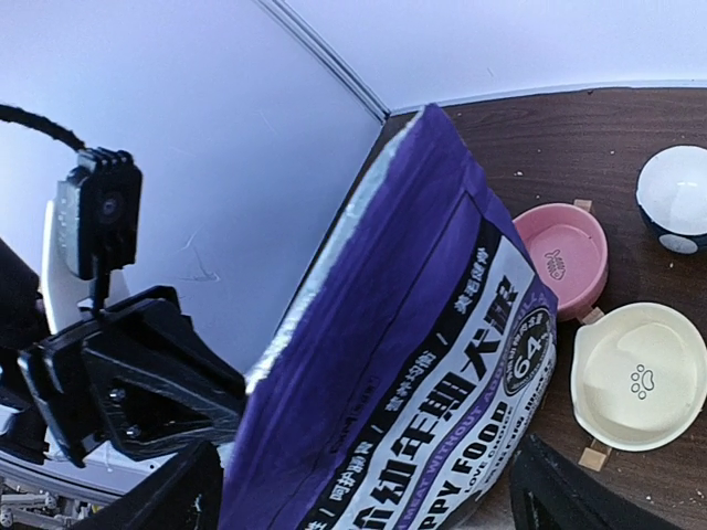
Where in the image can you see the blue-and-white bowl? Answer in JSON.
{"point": [674, 186]}
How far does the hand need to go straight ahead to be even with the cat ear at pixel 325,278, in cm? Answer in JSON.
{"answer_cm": null}
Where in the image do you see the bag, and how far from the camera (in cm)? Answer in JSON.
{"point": [431, 353], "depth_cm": 16.4}
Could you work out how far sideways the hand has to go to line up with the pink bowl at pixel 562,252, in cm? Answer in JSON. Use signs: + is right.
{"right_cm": 21.9}
